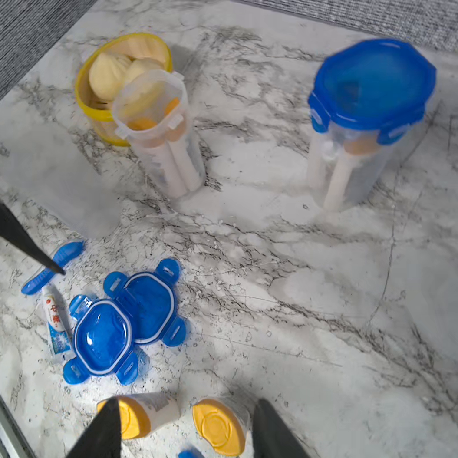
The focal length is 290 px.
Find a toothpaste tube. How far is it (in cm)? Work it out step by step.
Location: (57, 337)
Edge pixels: (47, 283), (61, 354)
Apparent size = sqrt((61 - 47)^2 + (354 - 283)^2) = 72 px
True size: about 9.8 cm
Distance from the camera = focal length * true size / apparent size = 290 * 9.8 / 72 = 39.5 cm
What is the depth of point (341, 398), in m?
0.288
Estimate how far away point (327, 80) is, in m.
0.251
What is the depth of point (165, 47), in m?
0.459
